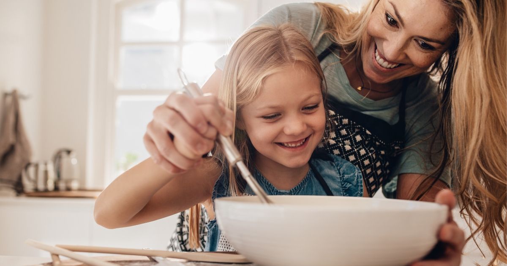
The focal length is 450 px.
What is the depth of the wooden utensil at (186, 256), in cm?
55.2
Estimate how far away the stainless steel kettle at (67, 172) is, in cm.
268.9
